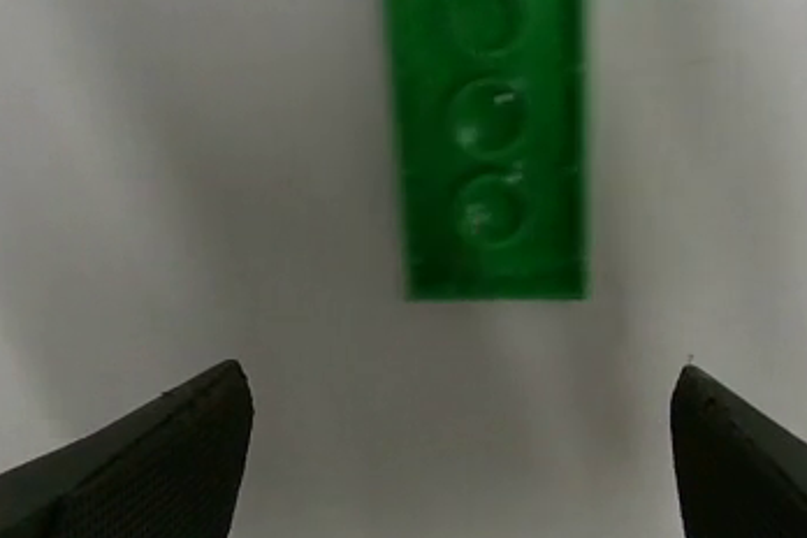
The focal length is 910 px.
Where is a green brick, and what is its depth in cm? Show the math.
Position in the image: (485, 28)
Endpoints: (396, 104), (584, 102)
Apparent size = sqrt((584 - 396)^2 + (104 - 102)^2) = 188 px
Actual size: about 3.2 cm
Depth = focal length * actual size / apparent size = 910 * 3.2 / 188 = 15.5 cm
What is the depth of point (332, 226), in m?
0.17
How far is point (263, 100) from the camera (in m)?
0.16
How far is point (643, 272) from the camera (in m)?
0.17
